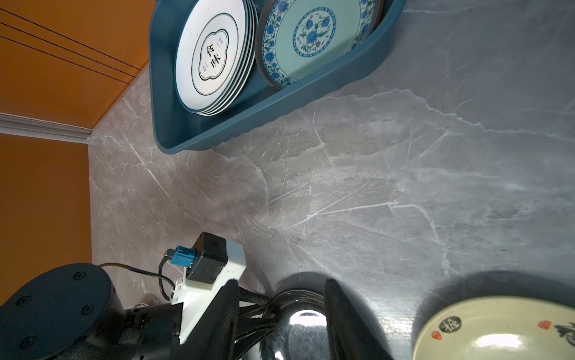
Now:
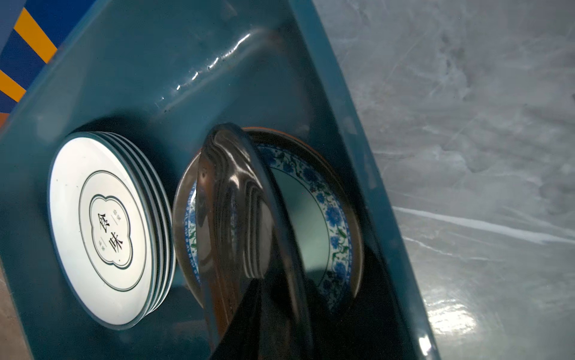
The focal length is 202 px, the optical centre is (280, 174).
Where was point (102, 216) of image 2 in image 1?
[210, 46]
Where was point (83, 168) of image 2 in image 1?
[206, 17]
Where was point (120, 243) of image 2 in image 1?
[218, 59]
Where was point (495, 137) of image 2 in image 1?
out of view
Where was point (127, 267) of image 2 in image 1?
[215, 78]
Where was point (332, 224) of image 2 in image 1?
[364, 5]
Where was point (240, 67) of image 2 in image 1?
out of view
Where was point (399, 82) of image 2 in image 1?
out of view
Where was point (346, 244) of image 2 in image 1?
[371, 11]
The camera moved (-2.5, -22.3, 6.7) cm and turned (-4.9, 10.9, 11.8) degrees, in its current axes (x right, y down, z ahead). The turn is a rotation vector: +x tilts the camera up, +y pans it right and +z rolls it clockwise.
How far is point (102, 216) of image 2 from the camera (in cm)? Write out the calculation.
In image 1: (210, 46)
Lens distortion: small, but non-square pixels can throw off triangulation
Estimated depth ≈ 20.7 cm
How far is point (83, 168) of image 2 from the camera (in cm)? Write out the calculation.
In image 1: (206, 17)
Lens distortion: small, but non-square pixels can throw off triangulation
Estimated depth ≈ 20.8 cm
